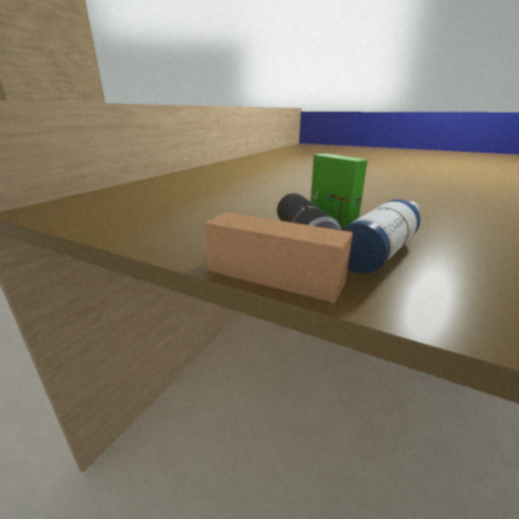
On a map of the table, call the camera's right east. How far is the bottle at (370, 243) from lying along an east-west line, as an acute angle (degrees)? 50°
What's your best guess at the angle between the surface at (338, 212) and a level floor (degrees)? 90°
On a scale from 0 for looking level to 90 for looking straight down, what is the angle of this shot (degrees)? 26°
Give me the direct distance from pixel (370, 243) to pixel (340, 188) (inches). 5.4 inches
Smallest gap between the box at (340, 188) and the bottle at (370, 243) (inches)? 0.8 inches
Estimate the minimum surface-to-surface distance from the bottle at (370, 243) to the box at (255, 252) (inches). 1.2 inches
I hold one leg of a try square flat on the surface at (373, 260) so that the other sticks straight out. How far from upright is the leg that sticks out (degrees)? 90°
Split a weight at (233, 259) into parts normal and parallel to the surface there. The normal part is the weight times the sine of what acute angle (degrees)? 0°
